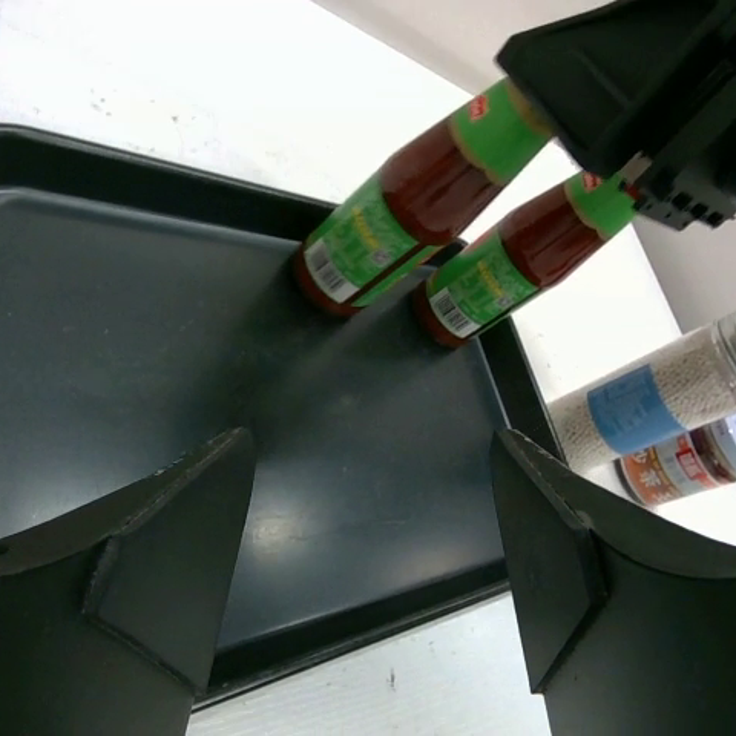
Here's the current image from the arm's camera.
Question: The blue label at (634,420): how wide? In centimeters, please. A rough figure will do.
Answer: Around 5 centimeters across.

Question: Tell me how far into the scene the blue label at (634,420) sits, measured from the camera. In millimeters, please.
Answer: 396 millimeters.

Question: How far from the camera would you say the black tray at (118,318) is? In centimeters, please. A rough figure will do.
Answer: 27 centimeters from the camera.

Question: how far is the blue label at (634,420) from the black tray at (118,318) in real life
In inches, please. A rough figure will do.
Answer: I'd say 12 inches.

